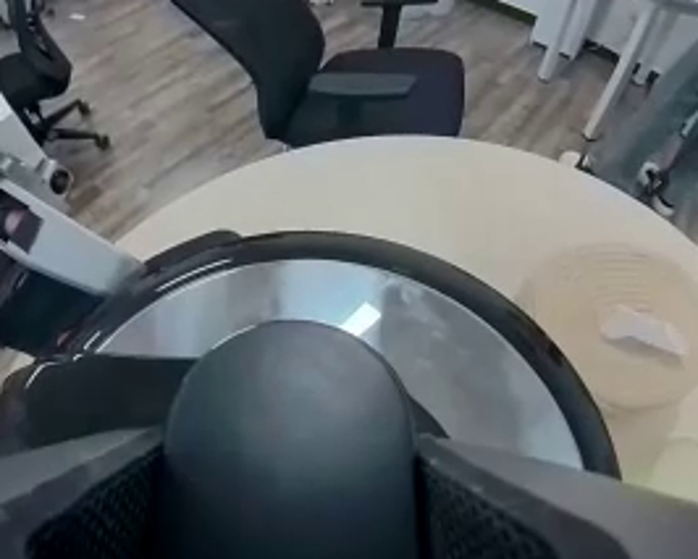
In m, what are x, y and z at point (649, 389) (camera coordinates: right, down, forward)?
(0.260, 0.098, 0.304)

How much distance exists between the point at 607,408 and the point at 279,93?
3.230 feet

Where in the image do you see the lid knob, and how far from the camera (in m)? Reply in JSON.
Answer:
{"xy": [289, 471], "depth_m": 0.086}

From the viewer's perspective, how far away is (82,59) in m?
2.054

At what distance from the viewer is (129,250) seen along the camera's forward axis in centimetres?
43.5

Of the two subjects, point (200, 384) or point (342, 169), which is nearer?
point (200, 384)

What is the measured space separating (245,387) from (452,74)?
1.261m

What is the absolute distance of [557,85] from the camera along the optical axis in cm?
194.6

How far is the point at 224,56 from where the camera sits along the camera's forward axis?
1997mm

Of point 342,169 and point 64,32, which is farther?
point 64,32

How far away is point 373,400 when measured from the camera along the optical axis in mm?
98

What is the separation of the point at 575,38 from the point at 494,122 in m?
1.005

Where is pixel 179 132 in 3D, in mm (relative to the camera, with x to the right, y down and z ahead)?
(-782, -686, 1652)

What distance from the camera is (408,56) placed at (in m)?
1.170

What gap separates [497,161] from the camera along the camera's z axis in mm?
544

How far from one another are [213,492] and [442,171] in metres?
0.507

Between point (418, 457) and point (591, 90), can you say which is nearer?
point (418, 457)

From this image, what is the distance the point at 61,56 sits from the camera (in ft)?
4.039
